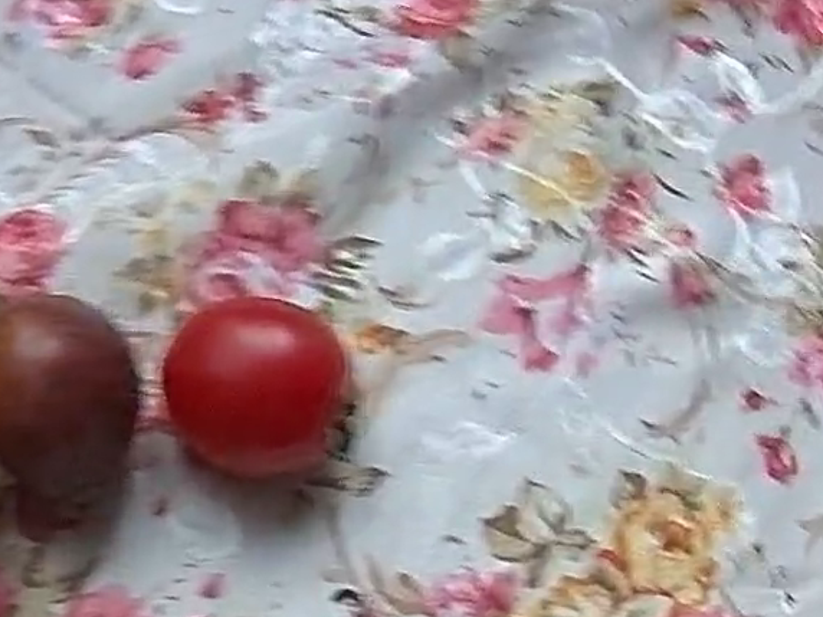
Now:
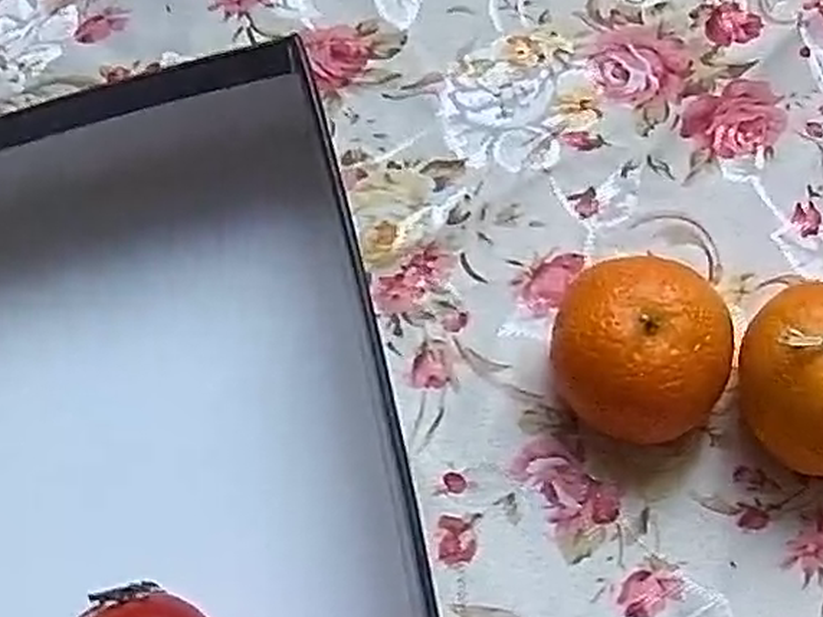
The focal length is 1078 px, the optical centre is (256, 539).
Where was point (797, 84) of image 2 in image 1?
out of view
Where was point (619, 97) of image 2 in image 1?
out of view
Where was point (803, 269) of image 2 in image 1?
out of view
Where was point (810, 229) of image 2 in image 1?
out of view
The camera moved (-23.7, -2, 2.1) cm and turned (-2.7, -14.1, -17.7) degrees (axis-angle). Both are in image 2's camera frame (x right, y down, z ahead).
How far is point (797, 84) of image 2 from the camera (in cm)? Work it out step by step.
Match in image 1: out of view, so can't triangulate
Depth by eye: about 23.3 cm
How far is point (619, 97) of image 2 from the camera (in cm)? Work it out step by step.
Match in image 1: out of view, so can't triangulate
Depth by eye: about 24.2 cm
